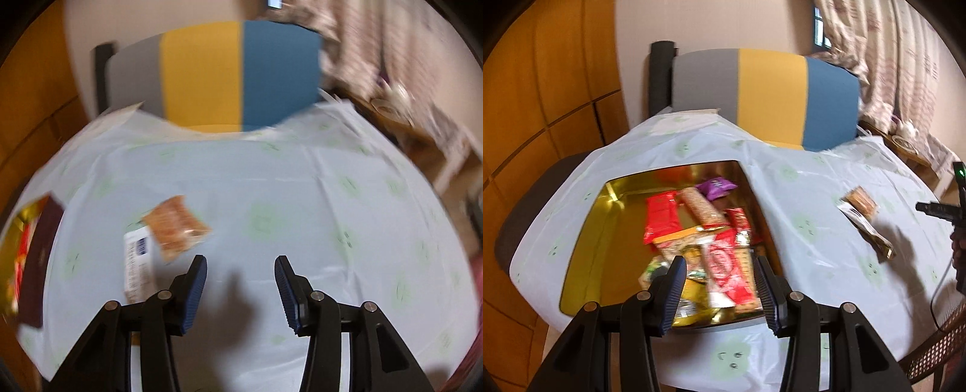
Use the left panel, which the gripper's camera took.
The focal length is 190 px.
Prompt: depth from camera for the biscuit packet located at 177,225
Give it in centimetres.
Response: 22.9 cm

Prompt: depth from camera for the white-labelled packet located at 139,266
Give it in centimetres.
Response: 20.8 cm

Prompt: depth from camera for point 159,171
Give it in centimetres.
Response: 32.0 cm

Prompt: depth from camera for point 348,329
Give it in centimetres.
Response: 6.1 cm

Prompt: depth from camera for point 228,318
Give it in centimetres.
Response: 17.5 cm

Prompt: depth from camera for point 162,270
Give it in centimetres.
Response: 20.7 cm

